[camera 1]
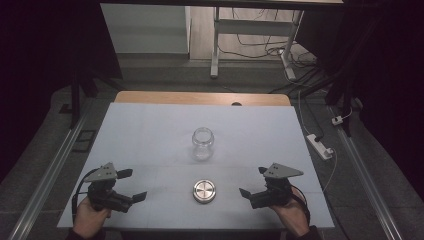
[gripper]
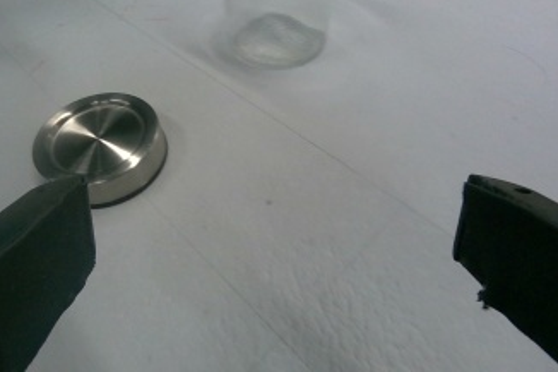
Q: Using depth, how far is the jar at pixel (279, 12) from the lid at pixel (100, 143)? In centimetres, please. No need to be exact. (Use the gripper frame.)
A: 14
